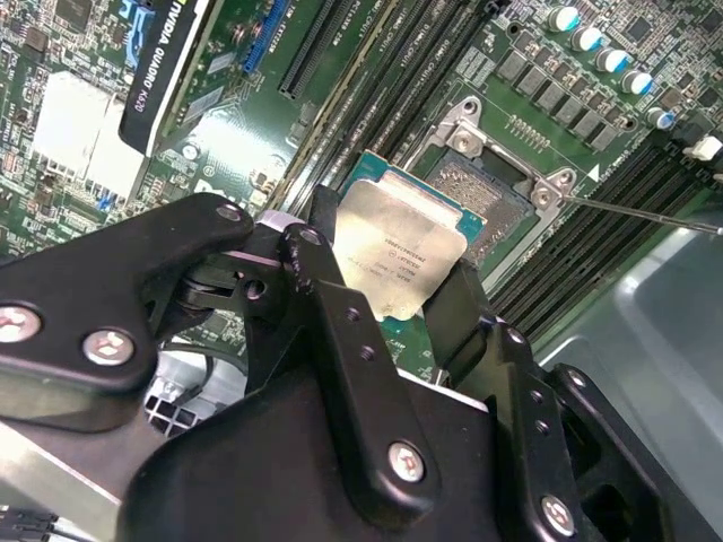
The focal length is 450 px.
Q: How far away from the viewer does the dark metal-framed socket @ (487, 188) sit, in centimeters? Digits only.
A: 20.8
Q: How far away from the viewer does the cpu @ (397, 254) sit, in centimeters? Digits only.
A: 14.5
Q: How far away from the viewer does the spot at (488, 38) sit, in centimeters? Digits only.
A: 17.8
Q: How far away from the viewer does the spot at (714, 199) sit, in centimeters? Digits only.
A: 20.7
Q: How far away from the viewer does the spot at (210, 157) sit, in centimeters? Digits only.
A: 20.6
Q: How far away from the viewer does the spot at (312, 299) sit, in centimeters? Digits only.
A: 8.6
